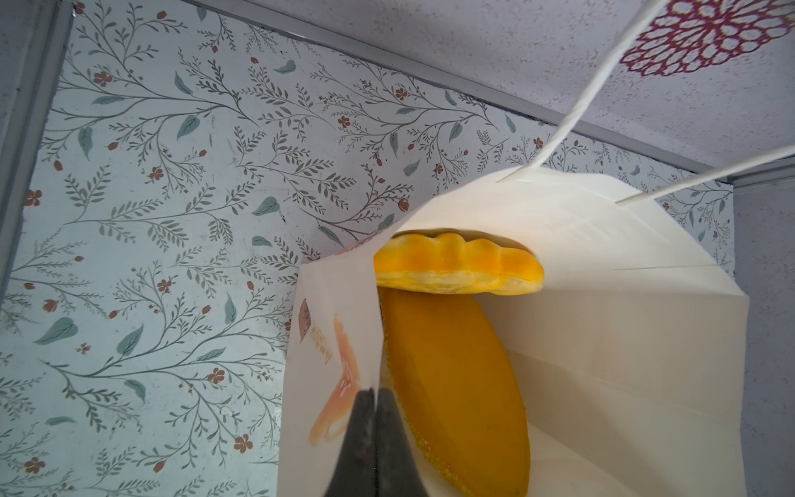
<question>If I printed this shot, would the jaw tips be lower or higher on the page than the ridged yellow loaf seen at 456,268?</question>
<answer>Lower</answer>
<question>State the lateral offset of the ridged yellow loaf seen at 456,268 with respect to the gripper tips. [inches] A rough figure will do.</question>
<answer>Right by 2 in</answer>
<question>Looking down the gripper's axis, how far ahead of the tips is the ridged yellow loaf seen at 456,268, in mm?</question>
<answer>About 77 mm</answer>
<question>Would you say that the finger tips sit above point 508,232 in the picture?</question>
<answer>No</answer>
